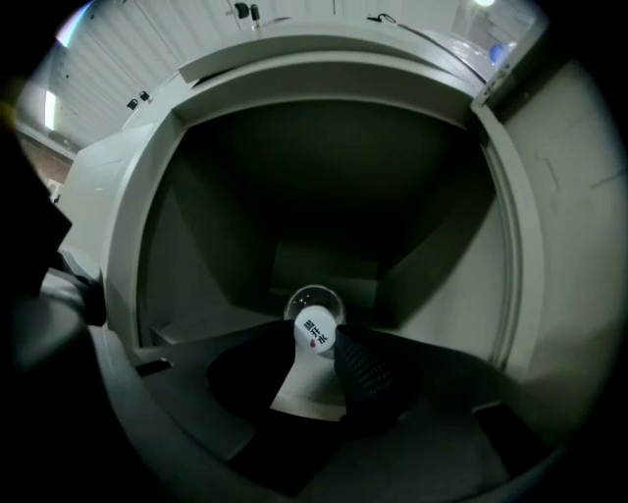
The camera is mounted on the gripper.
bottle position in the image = (312,313)
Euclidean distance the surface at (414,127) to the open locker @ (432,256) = 160 mm
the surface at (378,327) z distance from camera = 262 mm
